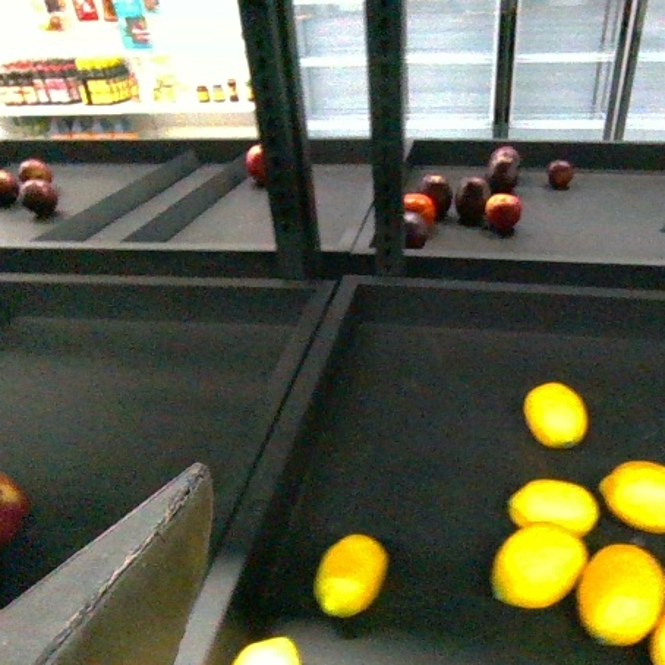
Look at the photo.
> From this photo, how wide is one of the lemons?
It measures about 6.0 cm.
